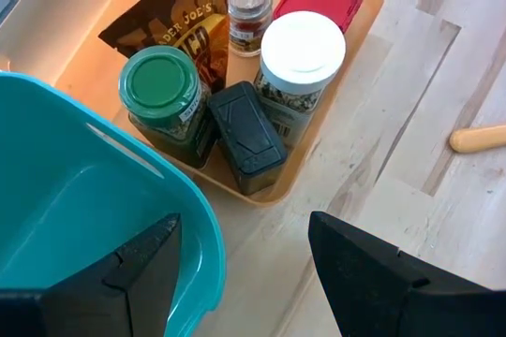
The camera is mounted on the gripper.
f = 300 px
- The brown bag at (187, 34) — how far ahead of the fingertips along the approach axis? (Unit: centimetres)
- 11.8 cm
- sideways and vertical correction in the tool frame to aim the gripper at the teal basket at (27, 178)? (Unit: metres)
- 0.162 m left, 0.032 m down
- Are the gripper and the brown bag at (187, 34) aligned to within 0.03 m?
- Nope
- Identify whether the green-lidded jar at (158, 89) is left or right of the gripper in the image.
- Left
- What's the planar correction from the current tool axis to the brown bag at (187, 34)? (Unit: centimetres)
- 3.0 cm left, 7.2 cm up
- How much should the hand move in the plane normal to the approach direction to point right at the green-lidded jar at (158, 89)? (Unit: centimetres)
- 4.3 cm left, 4.1 cm up
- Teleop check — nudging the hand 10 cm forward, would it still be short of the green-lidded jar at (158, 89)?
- Nope
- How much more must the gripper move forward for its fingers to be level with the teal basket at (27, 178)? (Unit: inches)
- 5.0 in
